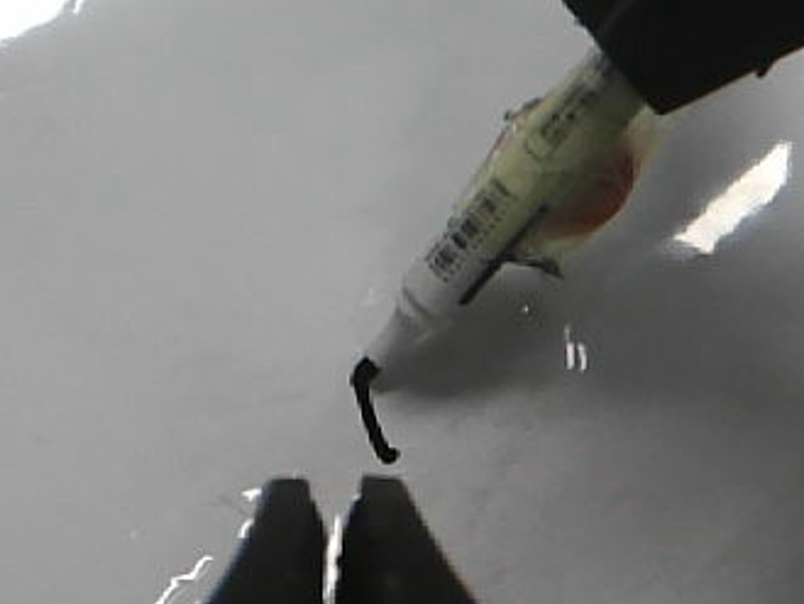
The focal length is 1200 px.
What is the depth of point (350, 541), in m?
0.098
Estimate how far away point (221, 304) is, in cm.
25.4
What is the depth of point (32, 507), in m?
0.227
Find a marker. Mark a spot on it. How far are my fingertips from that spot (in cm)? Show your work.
Where the fingertips would meet: at (327, 565), depth: about 11.6 cm
Marker: at (560, 143), depth: about 22.7 cm
Ahead = object depth - fingertip depth = 22.7 - 11.6 = 11.1 cm
Right of the fingertips: about 4.4 cm
Down from the fingertips: about -4.8 cm
Straight-line distance = sqrt(ahead^2 + right^2 + down^2) = sqrt(11.1^2 + 4.4^2 + (-4.8)^2) = 12.9 cm
